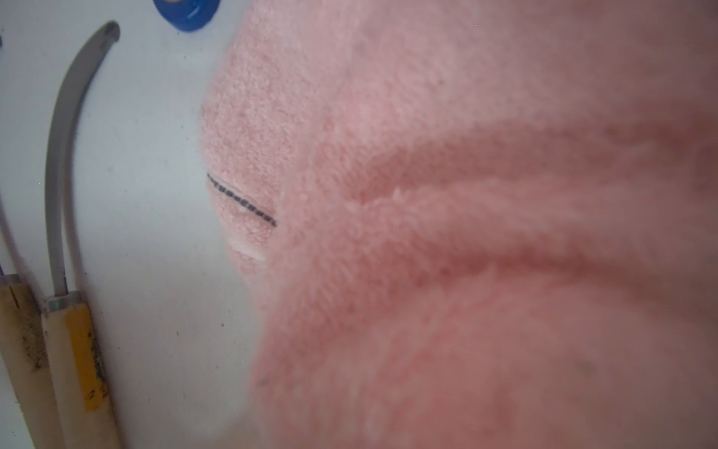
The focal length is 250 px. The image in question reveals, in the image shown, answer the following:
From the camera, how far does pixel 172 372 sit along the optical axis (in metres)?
0.160

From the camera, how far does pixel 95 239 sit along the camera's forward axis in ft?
0.552

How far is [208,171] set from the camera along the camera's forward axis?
0.125 metres

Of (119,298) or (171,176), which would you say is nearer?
(171,176)

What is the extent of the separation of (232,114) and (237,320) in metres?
0.100

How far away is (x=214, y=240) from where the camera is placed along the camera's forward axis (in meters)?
0.137

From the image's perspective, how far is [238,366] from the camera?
0.142 m

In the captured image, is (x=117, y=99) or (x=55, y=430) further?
(x=55, y=430)

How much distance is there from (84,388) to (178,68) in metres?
0.203

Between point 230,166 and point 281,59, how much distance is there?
5.0 cm

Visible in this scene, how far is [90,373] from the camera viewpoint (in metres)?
0.171

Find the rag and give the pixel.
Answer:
(466, 233)

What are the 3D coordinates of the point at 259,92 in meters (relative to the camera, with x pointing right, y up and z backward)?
(-0.040, 0.056, -0.115)

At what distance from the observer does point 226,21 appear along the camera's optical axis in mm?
120

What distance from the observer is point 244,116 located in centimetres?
11.7

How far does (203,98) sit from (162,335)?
136 millimetres

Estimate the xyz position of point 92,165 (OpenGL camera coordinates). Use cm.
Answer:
(-16.3, 3.5, -16.1)

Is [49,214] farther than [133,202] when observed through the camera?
Yes
